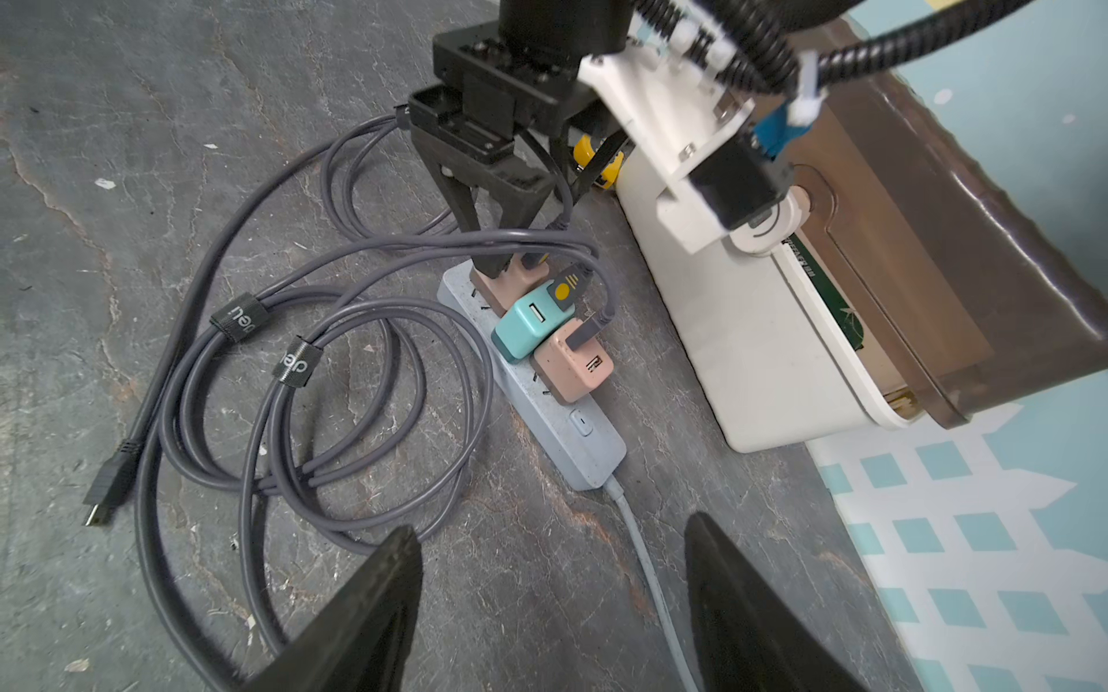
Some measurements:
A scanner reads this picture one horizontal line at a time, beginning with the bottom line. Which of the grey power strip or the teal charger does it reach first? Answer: the grey power strip
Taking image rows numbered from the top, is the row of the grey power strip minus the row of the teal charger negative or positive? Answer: positive
